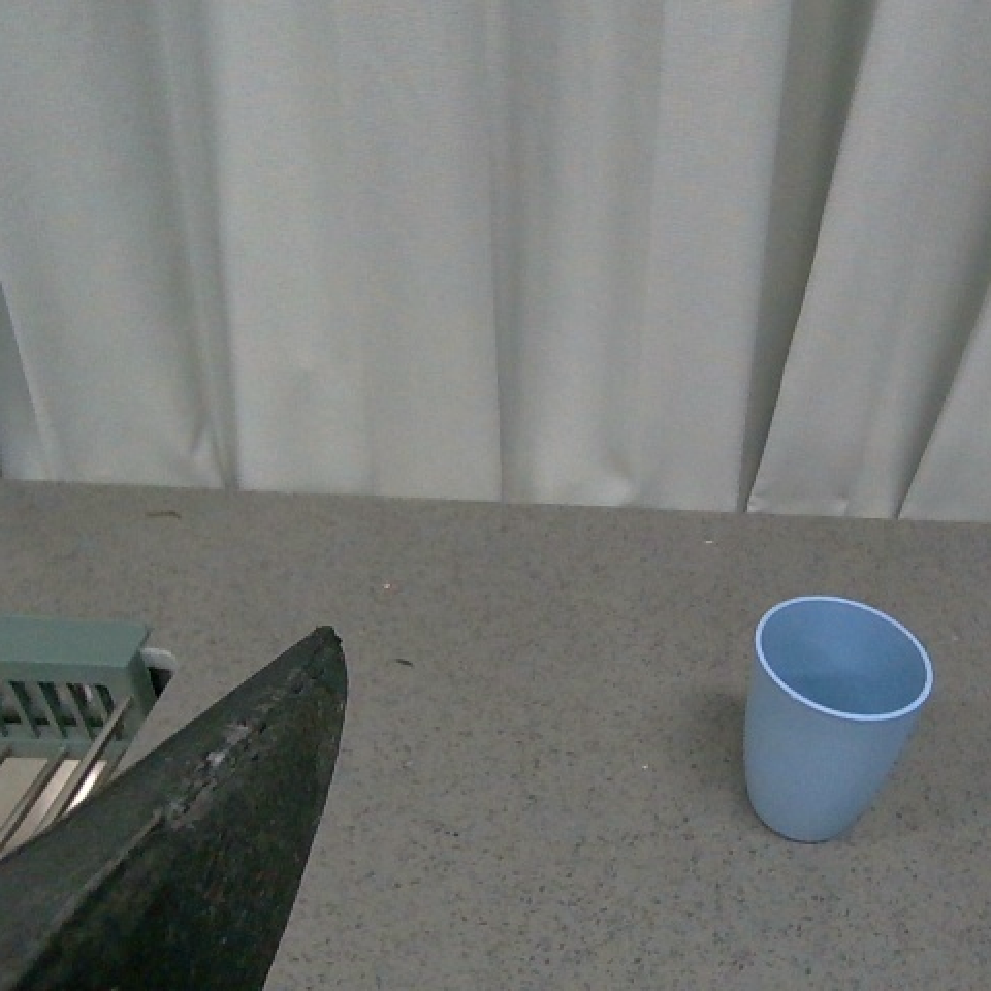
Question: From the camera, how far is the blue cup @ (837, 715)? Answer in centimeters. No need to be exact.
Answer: 34

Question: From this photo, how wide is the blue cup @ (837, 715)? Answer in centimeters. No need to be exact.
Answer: 7

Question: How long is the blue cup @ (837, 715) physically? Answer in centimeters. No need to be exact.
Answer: 12

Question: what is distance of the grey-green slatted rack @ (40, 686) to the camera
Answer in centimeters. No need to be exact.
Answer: 48

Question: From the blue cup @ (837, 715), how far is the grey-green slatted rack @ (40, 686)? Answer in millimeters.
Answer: 454

